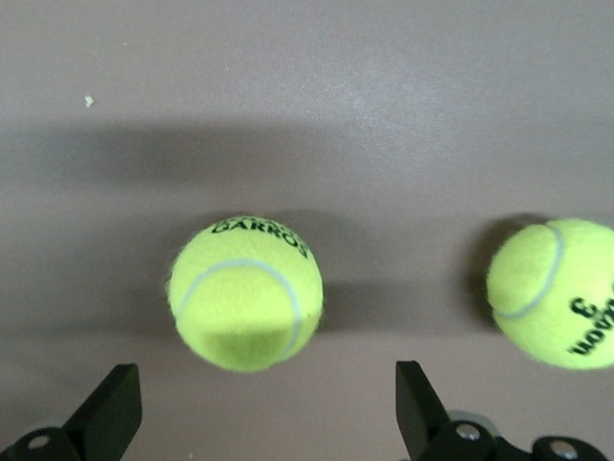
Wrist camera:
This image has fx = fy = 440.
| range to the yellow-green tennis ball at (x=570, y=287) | 7 inches |
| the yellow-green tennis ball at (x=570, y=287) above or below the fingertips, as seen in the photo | above |
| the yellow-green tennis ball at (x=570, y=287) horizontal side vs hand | right |
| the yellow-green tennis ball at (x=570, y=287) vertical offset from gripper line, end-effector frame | up by 1 inch |
